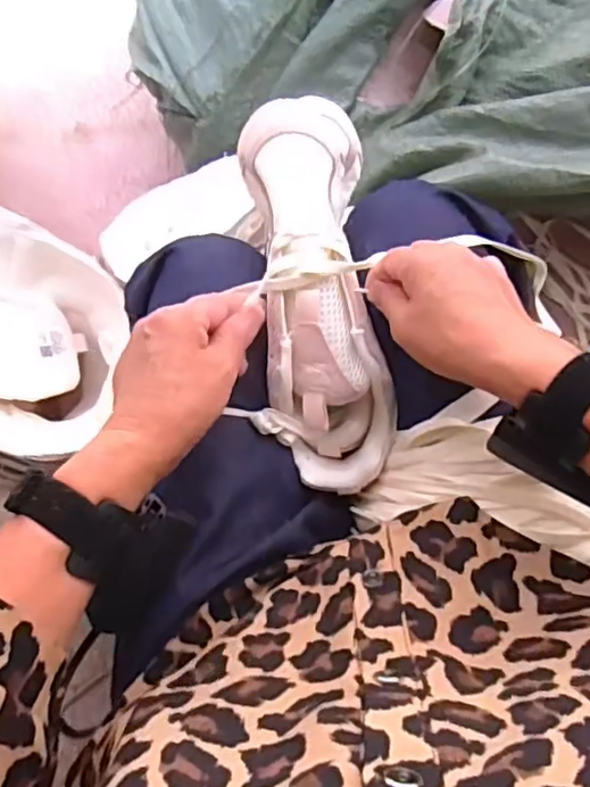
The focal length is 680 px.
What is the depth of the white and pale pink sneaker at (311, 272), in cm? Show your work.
Edges: (321, 96), (308, 487)
Real span across the view ≈ 27.4 cm
Span in pixels = sqrt((321 - 308)^2 + (487 - 96)^2) = 391 px
Distance from the camera = focal length * real span / span in pixels = 680 * 27.4 / 391 = 47.7 cm
